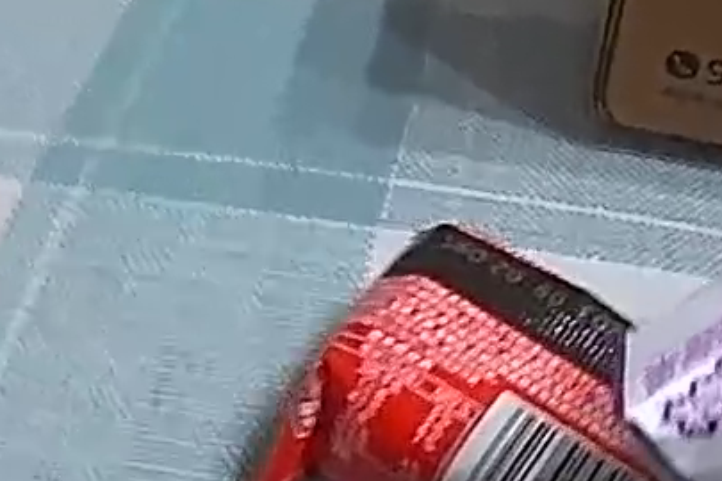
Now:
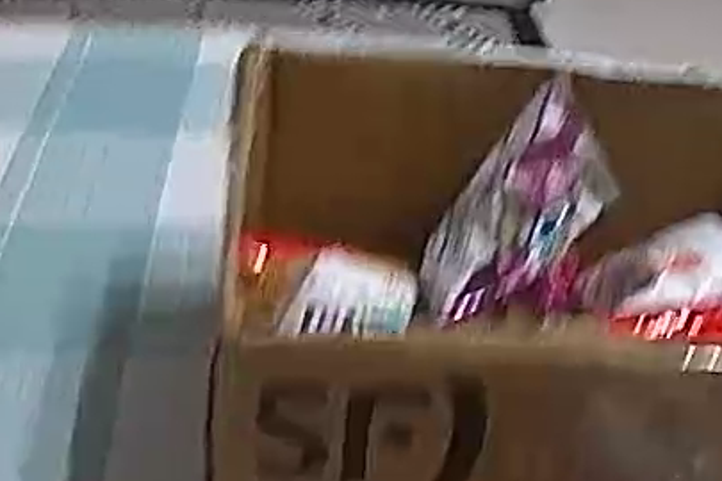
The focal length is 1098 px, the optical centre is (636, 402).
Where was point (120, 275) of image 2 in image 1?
out of view
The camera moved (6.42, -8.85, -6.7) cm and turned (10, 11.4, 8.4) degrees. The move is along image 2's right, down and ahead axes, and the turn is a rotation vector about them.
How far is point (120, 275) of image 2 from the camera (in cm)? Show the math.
Same point in image 1: out of view, so can't triangulate
Depth by eye ≈ 44.7 cm
